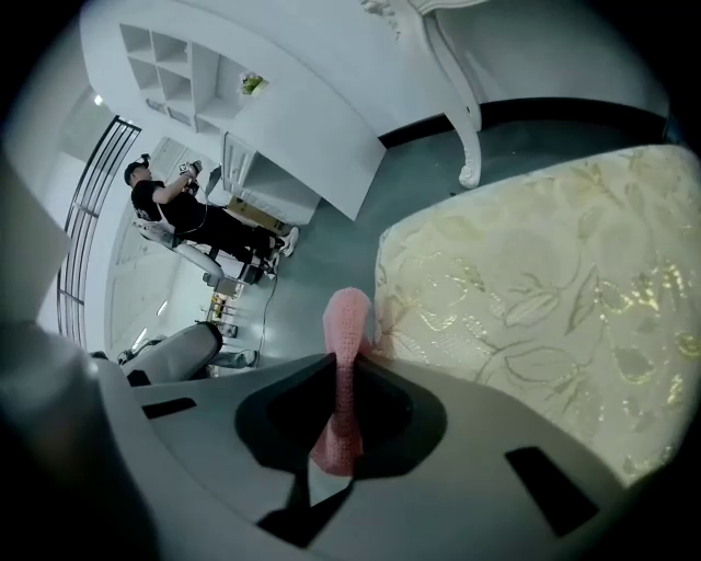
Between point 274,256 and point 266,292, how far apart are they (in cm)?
36.7

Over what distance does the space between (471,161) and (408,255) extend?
58.7cm

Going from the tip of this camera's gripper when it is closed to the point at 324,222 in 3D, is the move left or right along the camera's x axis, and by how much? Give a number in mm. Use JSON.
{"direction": "left", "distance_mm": 153}

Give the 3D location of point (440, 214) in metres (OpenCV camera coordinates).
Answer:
(0.060, -0.039, 0.094)

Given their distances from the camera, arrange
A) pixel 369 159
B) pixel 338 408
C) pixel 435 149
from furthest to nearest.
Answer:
1. pixel 369 159
2. pixel 435 149
3. pixel 338 408

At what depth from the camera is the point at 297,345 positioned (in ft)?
3.093

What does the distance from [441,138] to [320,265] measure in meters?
0.988

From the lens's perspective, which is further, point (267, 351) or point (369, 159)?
point (267, 351)

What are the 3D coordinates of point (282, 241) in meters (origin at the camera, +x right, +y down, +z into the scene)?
(-0.588, -0.305, 1.425)

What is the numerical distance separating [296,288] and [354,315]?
1.119 metres

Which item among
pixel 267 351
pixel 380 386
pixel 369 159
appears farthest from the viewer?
pixel 267 351

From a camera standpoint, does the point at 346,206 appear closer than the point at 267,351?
Yes

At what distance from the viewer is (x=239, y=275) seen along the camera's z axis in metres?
1.904

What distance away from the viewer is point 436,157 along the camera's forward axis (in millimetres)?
632

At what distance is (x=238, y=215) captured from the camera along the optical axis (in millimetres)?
1551

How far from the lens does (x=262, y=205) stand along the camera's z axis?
125.3 centimetres

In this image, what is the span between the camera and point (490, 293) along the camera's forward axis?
0.062 m

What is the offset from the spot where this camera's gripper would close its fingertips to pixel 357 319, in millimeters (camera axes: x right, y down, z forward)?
(14, -24, -1)

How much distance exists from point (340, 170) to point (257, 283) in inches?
66.75

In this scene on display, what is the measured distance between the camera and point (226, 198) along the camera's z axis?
5.246 feet

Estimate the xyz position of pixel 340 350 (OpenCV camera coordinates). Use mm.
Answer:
(-4, 47, 99)

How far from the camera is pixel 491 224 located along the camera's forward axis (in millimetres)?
69

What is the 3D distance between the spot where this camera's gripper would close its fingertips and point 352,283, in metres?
0.660

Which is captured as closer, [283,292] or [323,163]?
[323,163]

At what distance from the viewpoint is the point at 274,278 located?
5.043 ft

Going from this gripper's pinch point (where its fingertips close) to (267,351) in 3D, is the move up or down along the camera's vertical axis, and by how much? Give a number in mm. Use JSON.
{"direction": "down", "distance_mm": 565}

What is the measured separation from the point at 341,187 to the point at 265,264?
111.1 cm
